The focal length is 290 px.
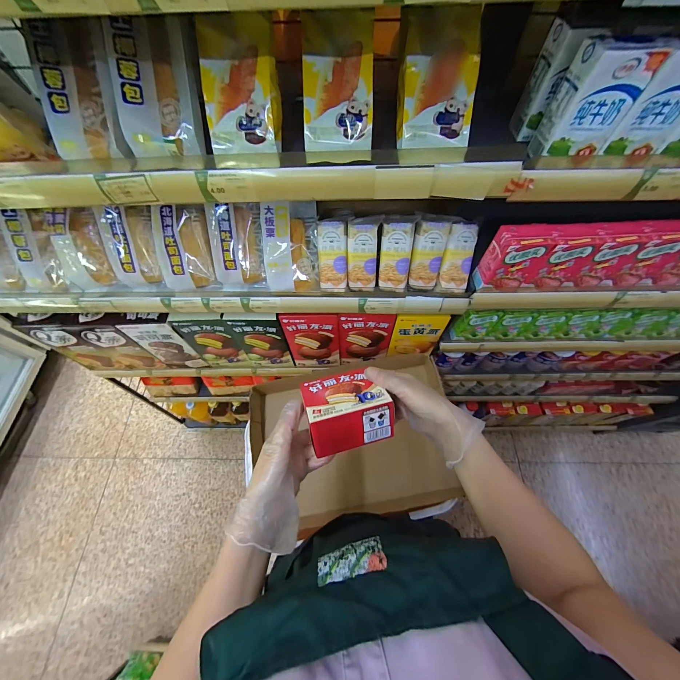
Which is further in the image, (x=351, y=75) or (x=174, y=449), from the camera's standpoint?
(x=174, y=449)

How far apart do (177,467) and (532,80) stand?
1582 mm

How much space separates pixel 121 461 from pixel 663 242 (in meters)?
1.795

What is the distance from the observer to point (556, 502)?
1.227m

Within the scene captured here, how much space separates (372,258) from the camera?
46.6 centimetres

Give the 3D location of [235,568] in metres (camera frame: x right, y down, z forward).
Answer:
(-0.107, 0.235, 0.297)

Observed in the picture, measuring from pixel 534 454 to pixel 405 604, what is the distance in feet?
4.637

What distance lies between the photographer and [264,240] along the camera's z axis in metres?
0.456

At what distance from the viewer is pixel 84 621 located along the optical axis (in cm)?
103.1

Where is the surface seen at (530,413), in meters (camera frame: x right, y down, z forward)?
(0.699, 0.271, 1.060)

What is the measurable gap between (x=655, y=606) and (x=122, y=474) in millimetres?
2169

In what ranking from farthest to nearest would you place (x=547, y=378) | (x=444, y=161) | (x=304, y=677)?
(x=547, y=378) → (x=444, y=161) → (x=304, y=677)

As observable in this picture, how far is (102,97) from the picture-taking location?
32.7 cm

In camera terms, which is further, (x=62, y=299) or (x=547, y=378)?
(x=547, y=378)

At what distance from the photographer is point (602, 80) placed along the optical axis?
280mm

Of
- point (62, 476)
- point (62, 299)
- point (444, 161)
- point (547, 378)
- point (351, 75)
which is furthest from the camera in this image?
point (62, 476)

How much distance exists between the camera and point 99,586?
3.545ft

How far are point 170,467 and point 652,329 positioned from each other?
1651 mm

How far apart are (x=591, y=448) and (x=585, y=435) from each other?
0.057 m

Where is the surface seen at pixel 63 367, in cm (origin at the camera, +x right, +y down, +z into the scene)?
(-139.2, 13.6, 145.1)

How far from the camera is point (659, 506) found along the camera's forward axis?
122.7 cm

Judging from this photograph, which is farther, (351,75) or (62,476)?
(62,476)

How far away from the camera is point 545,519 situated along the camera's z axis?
0.293 meters
